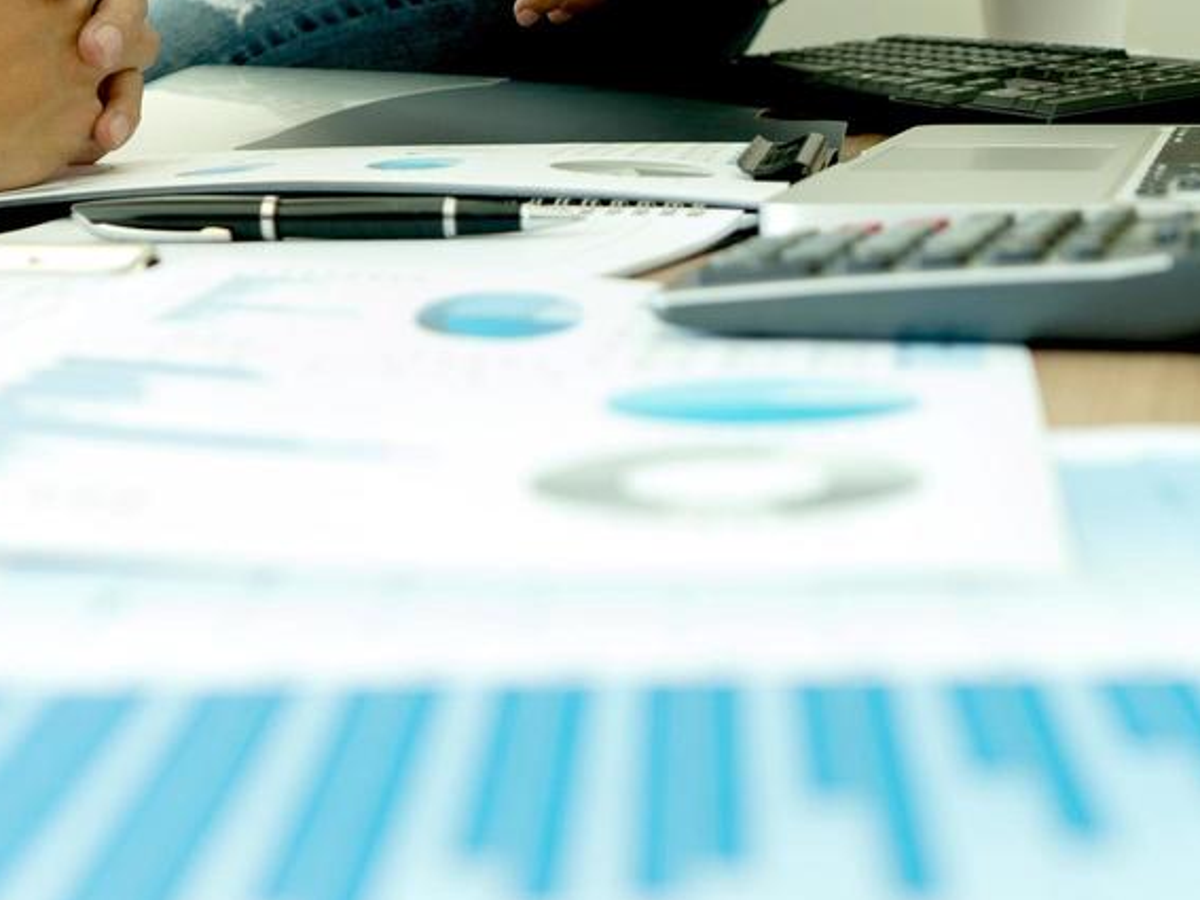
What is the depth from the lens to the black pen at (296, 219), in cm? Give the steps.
Edge pixels: (79, 219), (522, 219)
True size across the line of sight ≈ 12.7 cm
Size in the image = 522 - 79 = 443 px
Focal length ≈ 2050 px
Depth = focal length × true size / size in the image = 2050 × 12.7 / 443 = 58.8 cm
